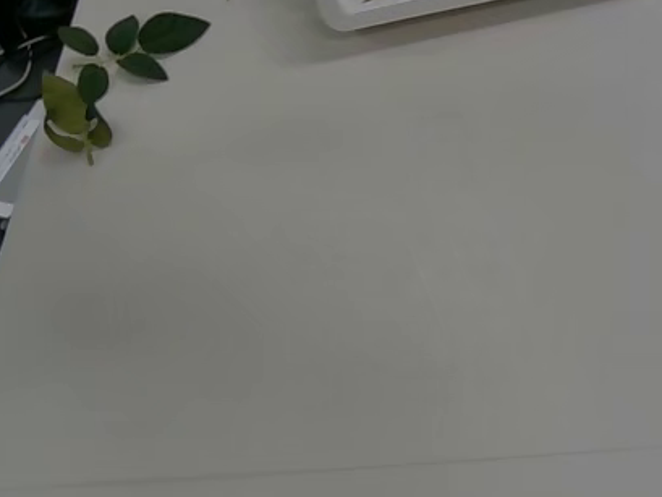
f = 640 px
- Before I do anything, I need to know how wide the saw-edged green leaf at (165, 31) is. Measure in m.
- About 0.065 m.
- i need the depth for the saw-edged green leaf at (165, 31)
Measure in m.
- Somewhere near 0.666 m.
